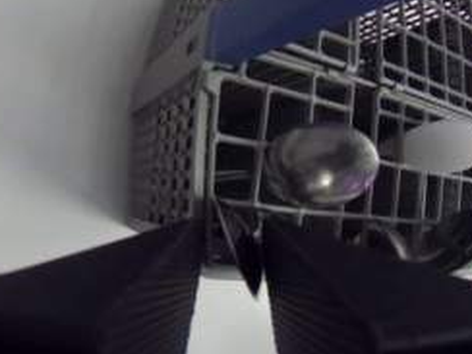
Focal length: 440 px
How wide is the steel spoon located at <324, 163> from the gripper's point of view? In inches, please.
1.3 in
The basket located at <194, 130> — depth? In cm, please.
12.9 cm
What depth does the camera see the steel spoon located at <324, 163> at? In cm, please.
12.2 cm
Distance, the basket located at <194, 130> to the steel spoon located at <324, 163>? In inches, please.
1.5 in
